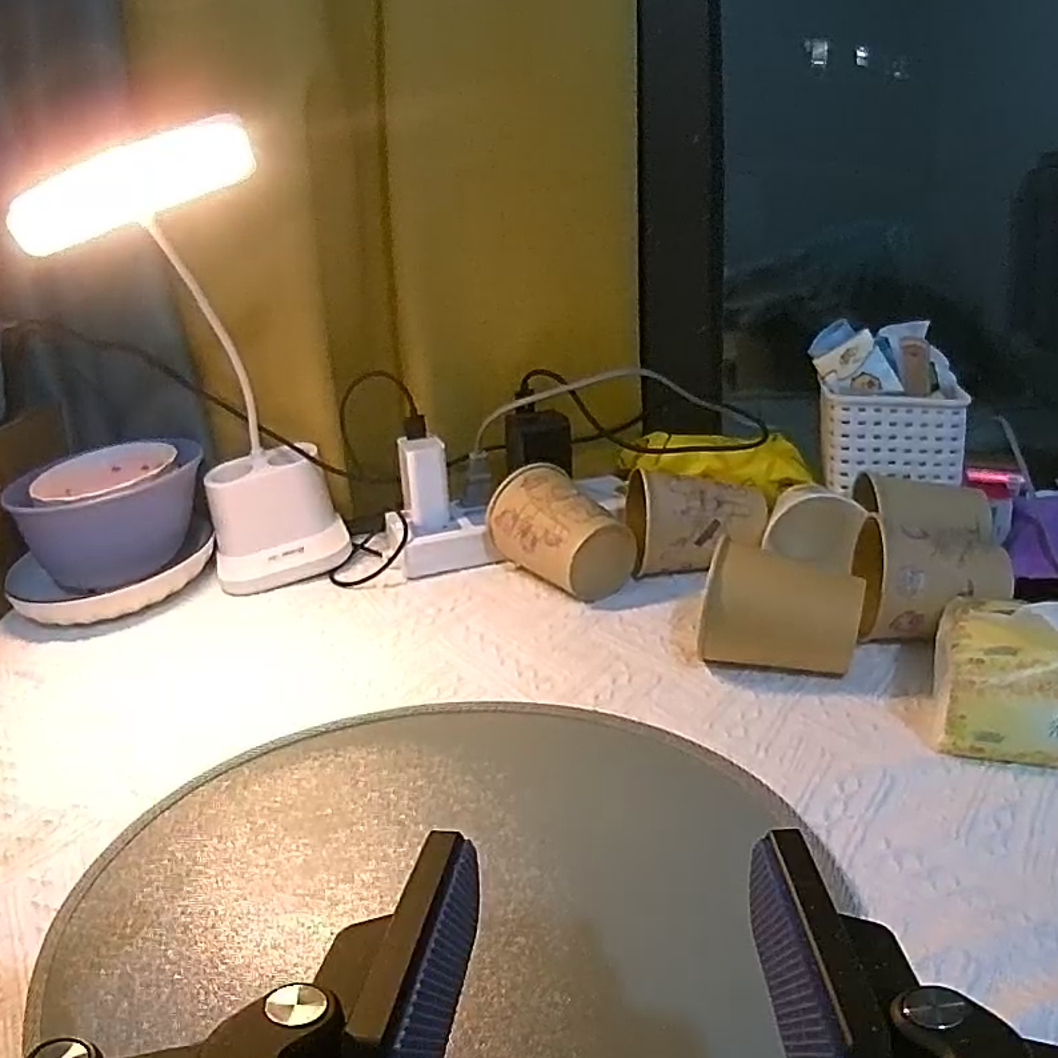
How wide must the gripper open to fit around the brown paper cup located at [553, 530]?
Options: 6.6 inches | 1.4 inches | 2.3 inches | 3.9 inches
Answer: 2.3 inches
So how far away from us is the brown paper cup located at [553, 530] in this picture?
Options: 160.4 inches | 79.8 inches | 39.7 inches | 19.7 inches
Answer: 19.7 inches
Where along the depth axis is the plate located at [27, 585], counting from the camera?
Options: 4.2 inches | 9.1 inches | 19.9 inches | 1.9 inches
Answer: 19.9 inches
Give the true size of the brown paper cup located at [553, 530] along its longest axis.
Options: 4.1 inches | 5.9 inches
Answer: 4.1 inches
